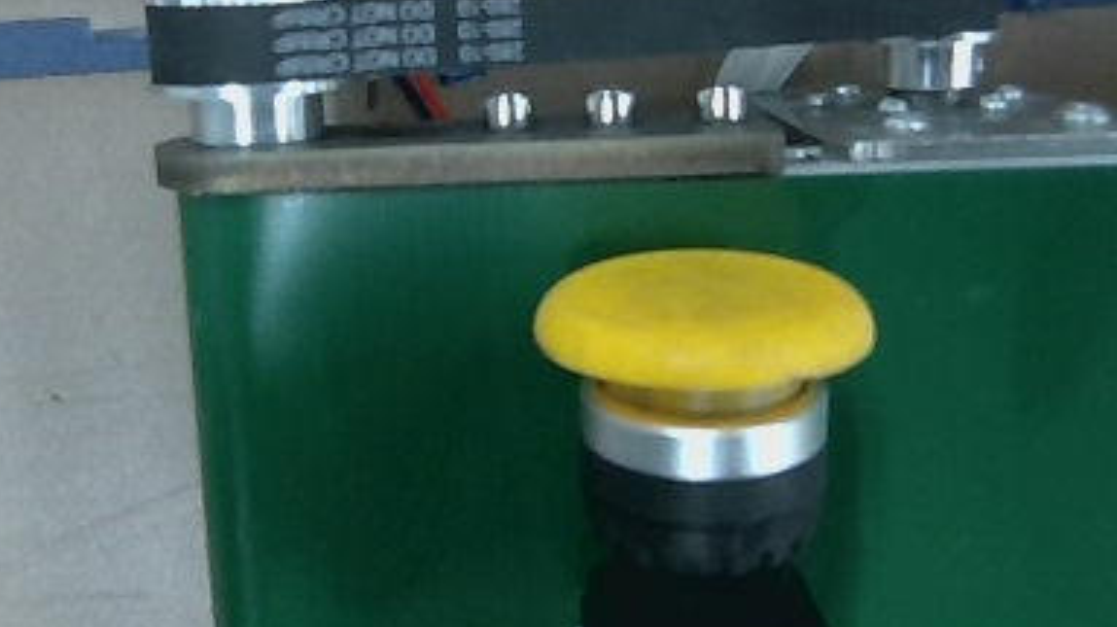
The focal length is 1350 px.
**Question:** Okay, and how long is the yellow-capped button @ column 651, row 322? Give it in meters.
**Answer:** 0.043 m

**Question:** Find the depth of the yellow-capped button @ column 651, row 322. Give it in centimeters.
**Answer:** 16.3 cm

